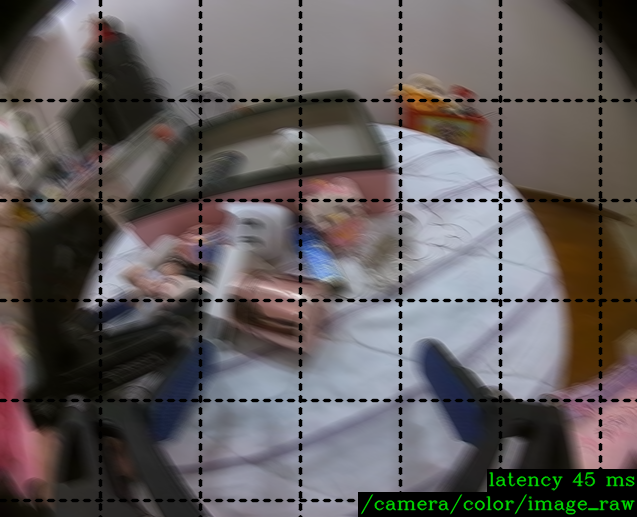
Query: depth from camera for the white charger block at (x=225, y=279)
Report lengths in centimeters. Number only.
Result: 15.4
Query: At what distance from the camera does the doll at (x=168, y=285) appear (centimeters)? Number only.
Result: 16.8
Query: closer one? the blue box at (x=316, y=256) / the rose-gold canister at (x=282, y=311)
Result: rose-gold canister
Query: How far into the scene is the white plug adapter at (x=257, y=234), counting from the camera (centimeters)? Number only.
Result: 16.5
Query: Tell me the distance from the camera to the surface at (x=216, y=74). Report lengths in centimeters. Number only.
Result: 81.4
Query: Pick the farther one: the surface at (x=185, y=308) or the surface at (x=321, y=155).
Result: surface at (x=321, y=155)
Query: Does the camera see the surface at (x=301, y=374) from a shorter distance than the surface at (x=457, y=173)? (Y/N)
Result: Y
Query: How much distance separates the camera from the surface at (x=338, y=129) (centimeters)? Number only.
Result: 32.7
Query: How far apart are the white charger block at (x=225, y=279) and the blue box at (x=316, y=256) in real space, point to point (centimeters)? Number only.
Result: 6.8
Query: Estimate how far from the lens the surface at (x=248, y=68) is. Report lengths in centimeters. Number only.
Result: 79.6
